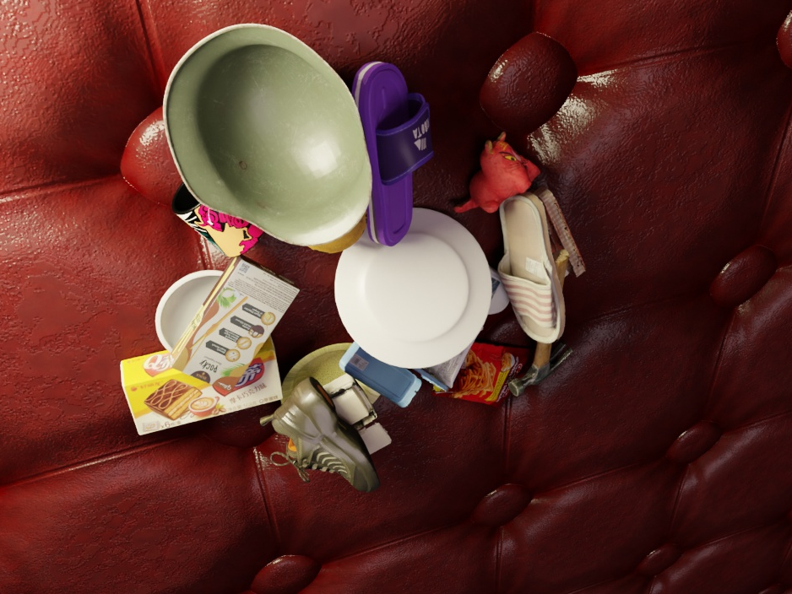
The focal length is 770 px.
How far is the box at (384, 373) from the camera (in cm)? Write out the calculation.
Opposite edges: (346, 351), (416, 394)
Real size across the view ≈ 13.5 cm
Apparent size = √((416 − 346)² + (394 − 351)²) = 82 px
Distance from the camera = focal length × real size / apparent size = 770 × 13.5 / 82 = 126.8 cm
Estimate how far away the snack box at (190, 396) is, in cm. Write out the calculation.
Opposite edges: (125, 398), (276, 360)
Real size across the view ≈ 24.2 cm
Apparent size = √((276 − 125)² + (398 − 360)²) = 156 px
Distance from the camera = focal length × real size / apparent size = 770 × 24.2 / 156 = 119.4 cm
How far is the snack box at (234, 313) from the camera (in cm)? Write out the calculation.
Opposite edges: (268, 270), (194, 377)
Real size across the view ≈ 18.7 cm
Apparent size = √((268 − 194)² + (377 − 270)²) = 130 px
Distance from the camera = focal length × real size / apparent size = 770 × 18.7 / 130 = 110.8 cm
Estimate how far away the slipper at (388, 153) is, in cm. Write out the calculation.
Opposite edges: (375, 61), (395, 244)
Real size across the view ≈ 24.7 cm
Apparent size = √((395 − 375)² + (244 − 61)²) = 184 px
Distance from the camera = focal length × real size / apparent size = 770 × 24.7 / 184 = 103.4 cm
